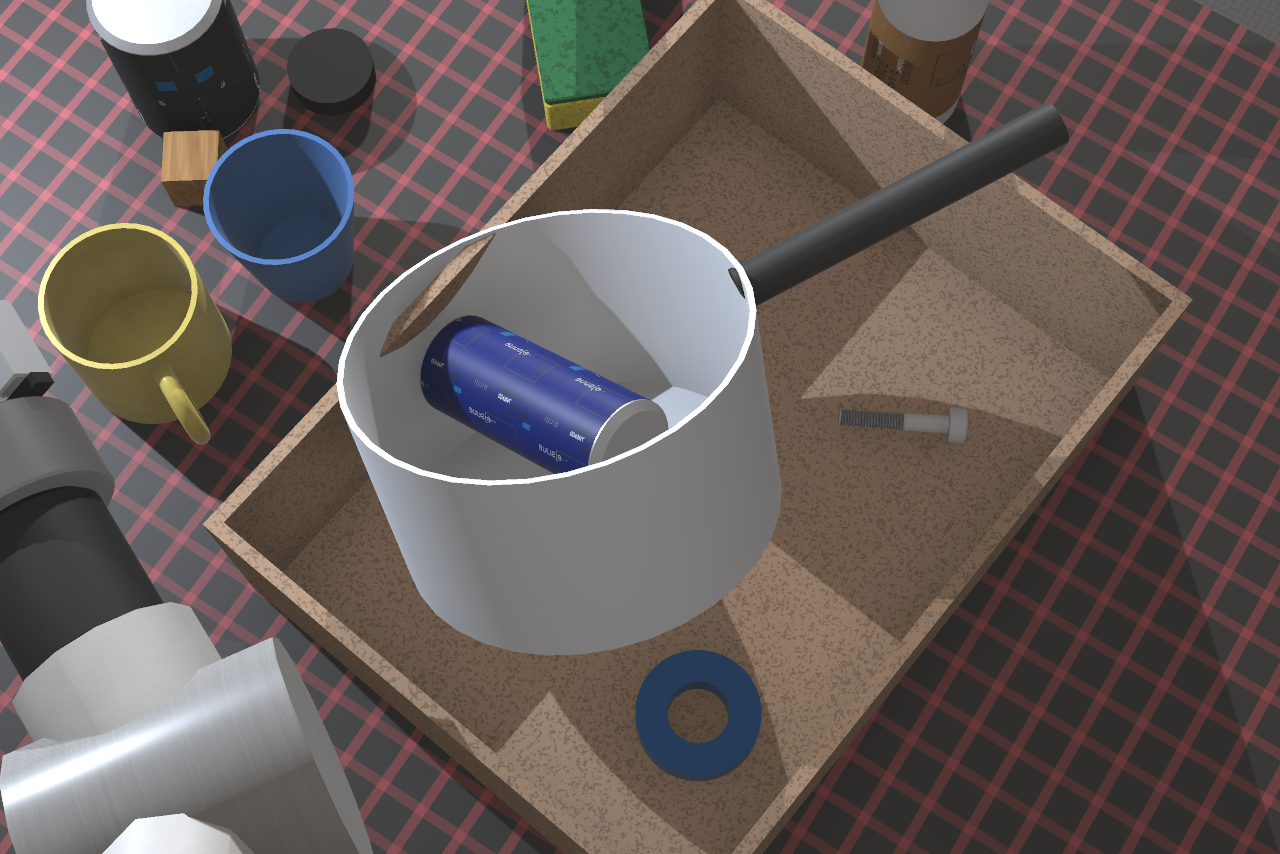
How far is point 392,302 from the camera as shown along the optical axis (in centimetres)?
92.3

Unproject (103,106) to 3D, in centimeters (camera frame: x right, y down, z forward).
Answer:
(-31.9, -19.1, 110.5)

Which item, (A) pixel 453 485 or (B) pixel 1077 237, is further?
(B) pixel 1077 237

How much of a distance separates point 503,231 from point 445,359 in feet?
0.24

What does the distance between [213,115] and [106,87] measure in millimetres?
88

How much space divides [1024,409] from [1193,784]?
0.721 ft

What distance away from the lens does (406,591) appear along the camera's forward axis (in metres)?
1.00

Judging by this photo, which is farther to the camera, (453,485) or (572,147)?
(572,147)

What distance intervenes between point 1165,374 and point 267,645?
570mm

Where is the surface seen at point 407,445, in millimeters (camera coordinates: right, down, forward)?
(-119, 9, 953)

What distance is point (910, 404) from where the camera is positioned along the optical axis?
103.4 centimetres

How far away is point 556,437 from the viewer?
2.887ft

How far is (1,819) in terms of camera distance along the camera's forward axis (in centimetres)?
96.5

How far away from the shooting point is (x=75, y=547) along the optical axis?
2.308 ft

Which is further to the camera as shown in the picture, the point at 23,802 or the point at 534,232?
the point at 534,232

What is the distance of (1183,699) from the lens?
3.218ft

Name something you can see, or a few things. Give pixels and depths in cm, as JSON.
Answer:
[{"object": "bolt", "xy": [911, 422], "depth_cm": 101.6}, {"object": "cube", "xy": [189, 163], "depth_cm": 105.6}]

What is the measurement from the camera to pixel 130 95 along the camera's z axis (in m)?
1.06
